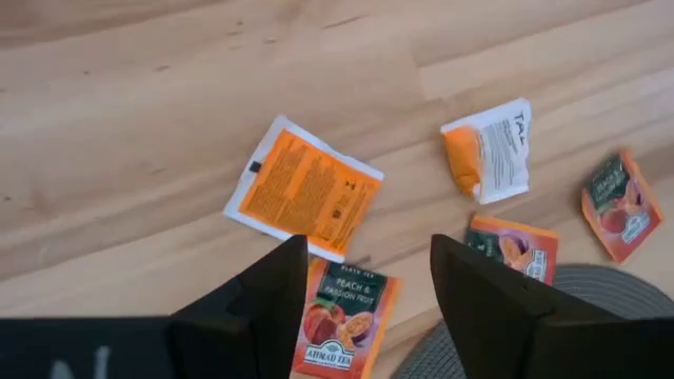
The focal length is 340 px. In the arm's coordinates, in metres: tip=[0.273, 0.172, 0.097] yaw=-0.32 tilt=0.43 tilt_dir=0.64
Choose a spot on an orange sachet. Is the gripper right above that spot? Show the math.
Orange sachet: at (306, 187)
Spot straight below the gripper: (314, 224)
Error right in the picture ≈ -0.004 m
Error up in the picture ≈ 0.023 m
Picture right, in the arm's axes = (cos(yaw), sin(yaw)) = (cos(-0.32), sin(-0.32)) = (0.949, -0.315)
Picture up, in the arm's axes = (-sin(yaw), cos(yaw)) = (0.315, 0.949)
Move = error right * picture right + error up * picture up = -0.004 * (0.949, -0.315) + 0.023 * (0.315, 0.949) = (0.003, 0.023) m
Target = tip + move = (0.273, 0.172) + (0.003, 0.023) = (0.276, 0.195) m
Distance to move = sqrt(0.003^2 + 0.023^2) = 0.023 m
Lined up (within 0.02 m)? 0.023 >= 0.02, so no
